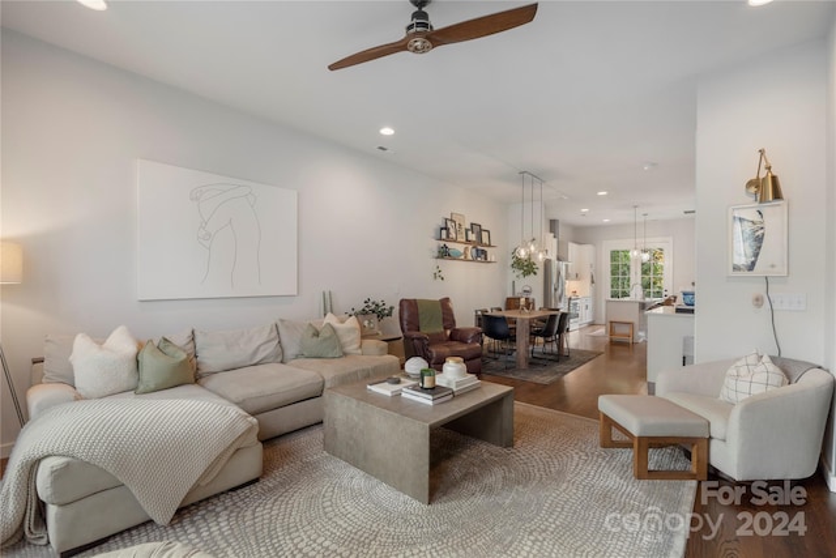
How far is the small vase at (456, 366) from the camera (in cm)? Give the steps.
Edges: (442, 371), (467, 371)
Real size ≈ 18.3 cm
Apparent size = 467 - 442 = 25 px
Focal length ≈ 390 px
Depth = focal length · real size / apparent size = 390 · 18.3 / 25 = 285.5 cm
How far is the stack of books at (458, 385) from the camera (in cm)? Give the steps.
Edges: (436, 383), (480, 383)
Real size ≈ 31.3 cm
Apparent size = 480 - 436 = 44 px
Depth = focal length · real size / apparent size = 390 · 31.3 / 44 = 277.4 cm
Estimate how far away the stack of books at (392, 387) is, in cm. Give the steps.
Edges: (370, 391), (416, 381)
Real size ≈ 32.9 cm
Apparent size = √((416 - 370)² + (391 - 381)²) = 47 px
Depth = focal length · real size / apparent size = 390 · 32.9 / 47 = 273.0 cm
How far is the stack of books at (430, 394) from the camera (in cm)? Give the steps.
Edges: (400, 393), (454, 396)
Real size ≈ 35.2 cm
Apparent size = √((454 - 400)² + (396 - 393)²) = 54 px
Depth = focal length · real size / apparent size = 390 · 35.2 / 54 = 254.2 cm
